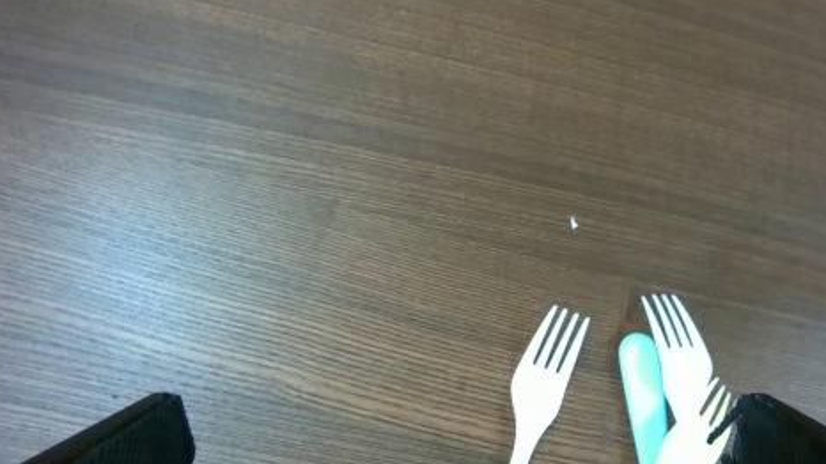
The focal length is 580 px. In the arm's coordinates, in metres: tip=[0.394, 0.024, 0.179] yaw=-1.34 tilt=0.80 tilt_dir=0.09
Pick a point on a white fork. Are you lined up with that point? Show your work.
White fork: at (541, 378)
Going straight down, the gripper lands at: (406, 420)
Gap right in the picture ≈ 0.067 m
Gap up in the picture ≈ 0.020 m
Picture right, in the arm's axes = (cos(yaw), sin(yaw)) = (cos(-1.34), sin(-1.34)) = (0.229, -0.973)
Picture up, in the arm's axes = (-sin(yaw), cos(yaw)) = (0.973, 0.229)
Move = gap right * picture right + gap up * picture up = 0.067 * (0.229, -0.973) + 0.020 * (0.973, 0.229) = (0.035, -0.061) m
Goal = tip + move = (0.394, 0.024) + (0.035, -0.061) = (0.429, -0.037) m
Length of the move = sqrt(0.035^2 + (-0.061)^2) = 0.070 m
Lined up (within 0.02 m)? 0.070 >= 0.02, so no
